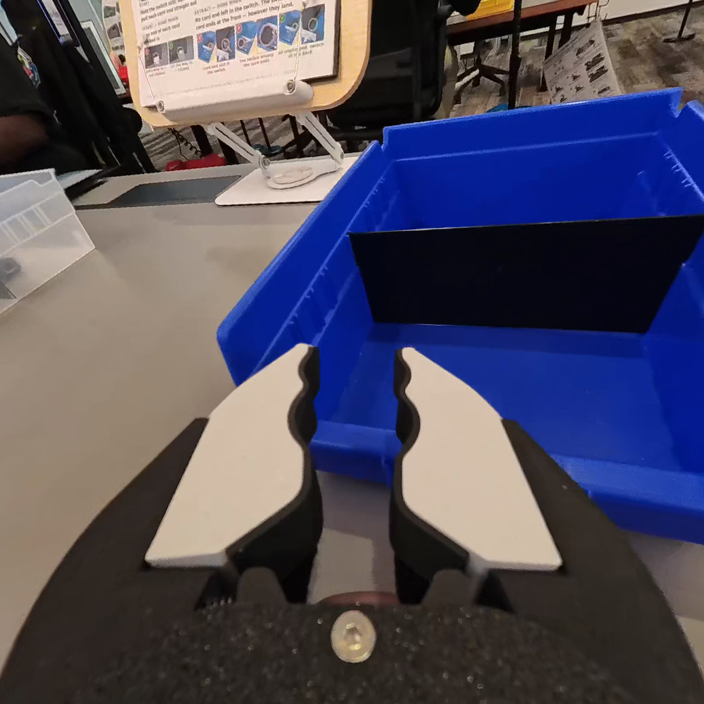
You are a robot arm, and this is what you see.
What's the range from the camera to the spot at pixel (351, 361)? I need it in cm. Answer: About 26.4 cm.
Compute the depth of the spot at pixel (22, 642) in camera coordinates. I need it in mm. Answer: It's about 49 mm away.
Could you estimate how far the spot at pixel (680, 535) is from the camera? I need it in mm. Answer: About 125 mm.
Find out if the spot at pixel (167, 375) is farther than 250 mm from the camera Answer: yes
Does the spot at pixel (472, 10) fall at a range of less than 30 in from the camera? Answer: no
